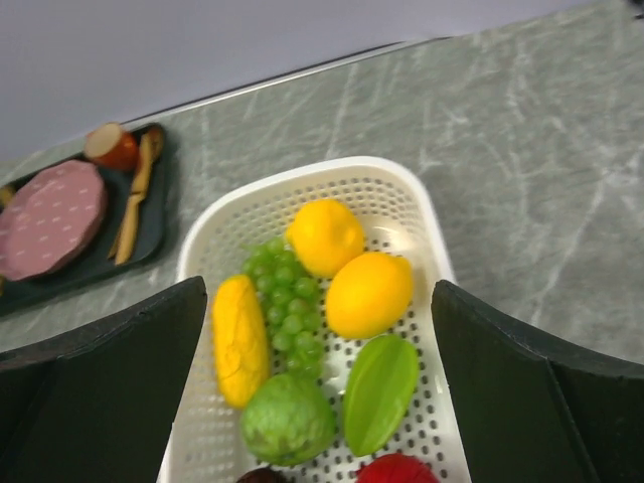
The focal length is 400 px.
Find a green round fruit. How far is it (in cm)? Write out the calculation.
Pixel: (288, 419)
Opposite edges: (245, 441), (327, 400)
Span in the image = √((327 - 245)² + (441 - 400)²) = 92 px
Real span ≈ 6.9 cm
Depth = focal length × real span / span in the image = 400 × 6.9 / 92 = 30.0 cm
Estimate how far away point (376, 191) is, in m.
0.386
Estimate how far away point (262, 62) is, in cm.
57.5
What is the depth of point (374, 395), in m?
0.306
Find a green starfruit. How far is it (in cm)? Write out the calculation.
Pixel: (379, 390)
Opposite edges: (353, 454), (400, 337)
Span in the image = √((400 - 353)² + (454 - 337)²) = 126 px
Real span ≈ 9.7 cm
Depth = focal length × real span / span in the image = 400 × 9.7 / 126 = 30.8 cm
